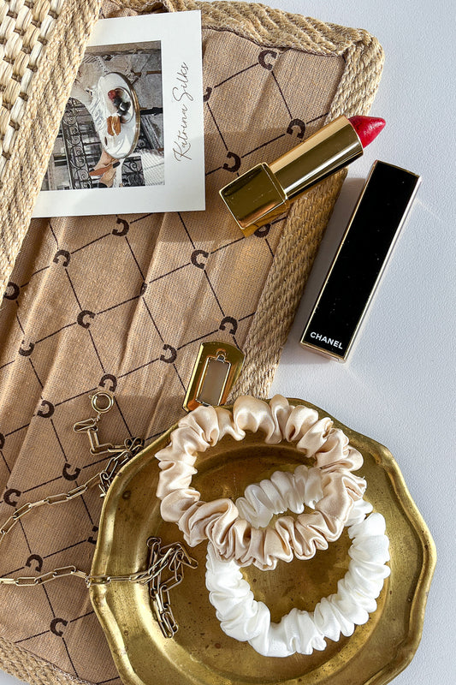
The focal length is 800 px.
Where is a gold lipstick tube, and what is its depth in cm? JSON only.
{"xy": [290, 175], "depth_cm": 28.5}
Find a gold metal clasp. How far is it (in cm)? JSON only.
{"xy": [213, 375], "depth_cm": 29.7}
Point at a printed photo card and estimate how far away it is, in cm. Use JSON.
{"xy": [133, 122], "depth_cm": 30.6}
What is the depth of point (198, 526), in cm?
26.3
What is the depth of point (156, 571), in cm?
29.2
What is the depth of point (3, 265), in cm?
30.1
